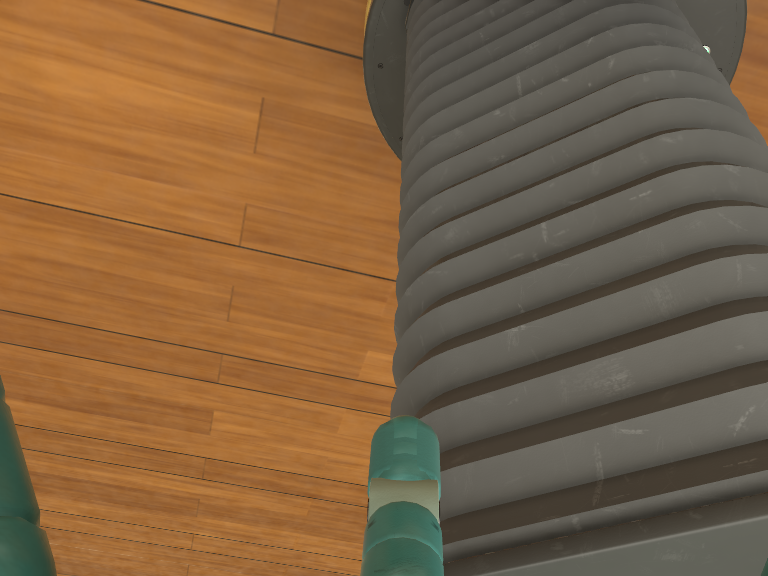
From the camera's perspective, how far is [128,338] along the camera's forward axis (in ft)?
6.115

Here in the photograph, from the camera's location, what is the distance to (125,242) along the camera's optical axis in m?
1.634

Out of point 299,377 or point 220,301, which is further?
point 299,377

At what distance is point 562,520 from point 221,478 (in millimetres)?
2137

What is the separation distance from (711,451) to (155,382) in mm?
1842

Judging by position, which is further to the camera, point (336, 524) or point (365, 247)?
point (336, 524)

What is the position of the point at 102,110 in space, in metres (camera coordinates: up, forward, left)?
(0.350, 1.400, 0.555)

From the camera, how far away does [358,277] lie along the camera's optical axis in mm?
1681

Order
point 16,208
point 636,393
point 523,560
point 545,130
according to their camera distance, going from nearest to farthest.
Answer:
1. point 523,560
2. point 636,393
3. point 545,130
4. point 16,208

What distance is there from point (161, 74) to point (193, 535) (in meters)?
1.838

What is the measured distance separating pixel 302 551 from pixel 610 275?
97.00 inches

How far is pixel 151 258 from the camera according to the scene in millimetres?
1665

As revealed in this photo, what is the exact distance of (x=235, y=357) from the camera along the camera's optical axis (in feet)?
6.231

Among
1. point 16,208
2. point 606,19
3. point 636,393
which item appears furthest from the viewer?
point 16,208

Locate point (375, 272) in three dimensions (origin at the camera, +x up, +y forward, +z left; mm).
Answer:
(36, 1667, 20)

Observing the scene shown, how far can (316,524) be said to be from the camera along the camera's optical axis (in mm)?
2506

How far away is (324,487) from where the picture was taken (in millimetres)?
2334

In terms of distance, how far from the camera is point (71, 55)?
132.2 cm

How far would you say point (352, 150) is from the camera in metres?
1.440

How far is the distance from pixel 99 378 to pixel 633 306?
185.1cm

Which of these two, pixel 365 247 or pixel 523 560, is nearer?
pixel 523 560

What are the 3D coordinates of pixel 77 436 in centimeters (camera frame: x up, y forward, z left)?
(-45.8, 218.7, 94.5)

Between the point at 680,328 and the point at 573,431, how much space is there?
81 millimetres
